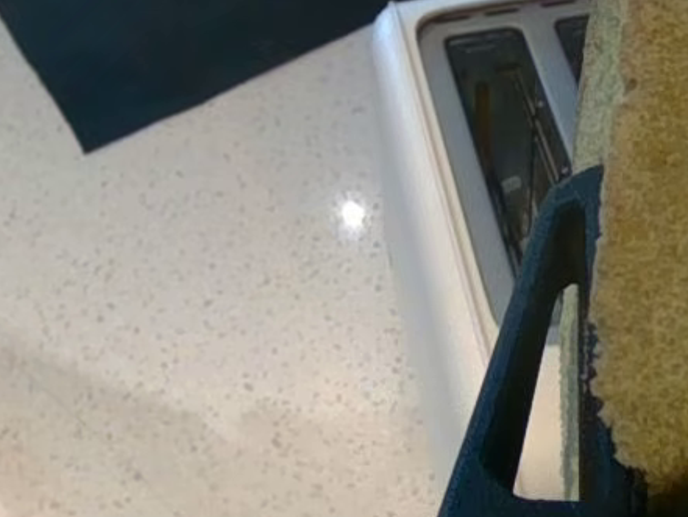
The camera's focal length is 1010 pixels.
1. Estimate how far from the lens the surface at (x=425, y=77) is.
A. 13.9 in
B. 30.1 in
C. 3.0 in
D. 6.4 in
A.
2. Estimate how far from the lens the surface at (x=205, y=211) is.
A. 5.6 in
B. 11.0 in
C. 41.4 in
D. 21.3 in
D.
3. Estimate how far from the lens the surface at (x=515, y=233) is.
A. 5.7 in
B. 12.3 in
B.
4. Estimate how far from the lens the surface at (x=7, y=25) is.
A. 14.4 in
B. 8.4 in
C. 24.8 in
C.
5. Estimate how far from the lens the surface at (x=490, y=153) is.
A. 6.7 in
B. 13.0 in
B.
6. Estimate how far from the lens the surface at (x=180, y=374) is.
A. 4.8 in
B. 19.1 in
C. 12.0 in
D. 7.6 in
B.
